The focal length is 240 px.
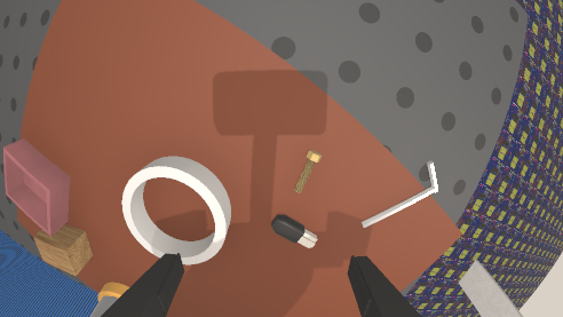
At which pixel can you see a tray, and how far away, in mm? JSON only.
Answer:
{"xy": [31, 191], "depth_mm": 188}

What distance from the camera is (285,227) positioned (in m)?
0.191

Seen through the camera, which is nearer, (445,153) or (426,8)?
(426,8)

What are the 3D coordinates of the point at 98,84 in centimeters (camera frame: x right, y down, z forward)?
(-15.6, -6.7, 16.3)

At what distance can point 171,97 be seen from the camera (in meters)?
0.170

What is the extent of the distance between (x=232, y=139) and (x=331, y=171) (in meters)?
0.080

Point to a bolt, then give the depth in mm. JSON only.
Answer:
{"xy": [308, 169], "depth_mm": 182}

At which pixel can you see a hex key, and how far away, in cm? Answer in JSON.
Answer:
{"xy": [409, 200], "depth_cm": 19.6}

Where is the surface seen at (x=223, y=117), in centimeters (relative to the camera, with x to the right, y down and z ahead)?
(-4.3, -3.1, 17.6)

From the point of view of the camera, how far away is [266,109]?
17.5 cm

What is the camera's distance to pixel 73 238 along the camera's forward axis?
0.627 feet

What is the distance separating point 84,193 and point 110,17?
17.3cm

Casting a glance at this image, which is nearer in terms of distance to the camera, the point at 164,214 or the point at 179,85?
the point at 179,85

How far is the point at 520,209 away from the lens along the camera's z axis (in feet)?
4.337

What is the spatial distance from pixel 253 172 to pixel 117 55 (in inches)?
5.97

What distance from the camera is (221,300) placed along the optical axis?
0.238m

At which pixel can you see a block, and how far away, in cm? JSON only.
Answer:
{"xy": [64, 248], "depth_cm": 17.3}

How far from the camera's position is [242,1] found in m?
0.150

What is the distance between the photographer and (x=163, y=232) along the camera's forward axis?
0.207 meters

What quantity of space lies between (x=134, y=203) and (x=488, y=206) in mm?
1981

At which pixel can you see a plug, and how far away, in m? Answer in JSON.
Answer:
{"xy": [293, 230], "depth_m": 0.193}
